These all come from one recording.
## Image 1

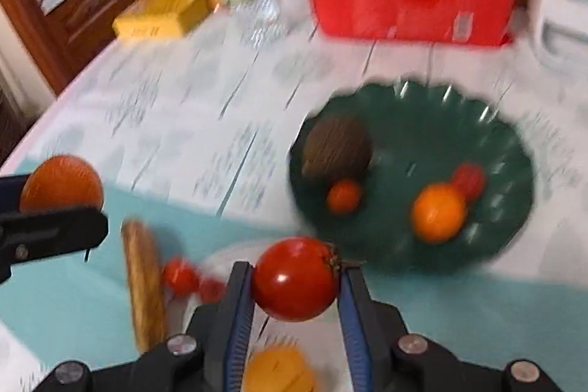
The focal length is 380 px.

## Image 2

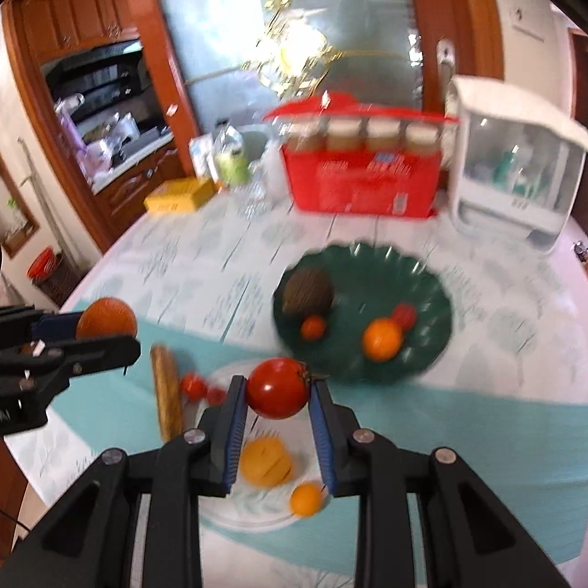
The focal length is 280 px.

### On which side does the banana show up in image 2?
Left

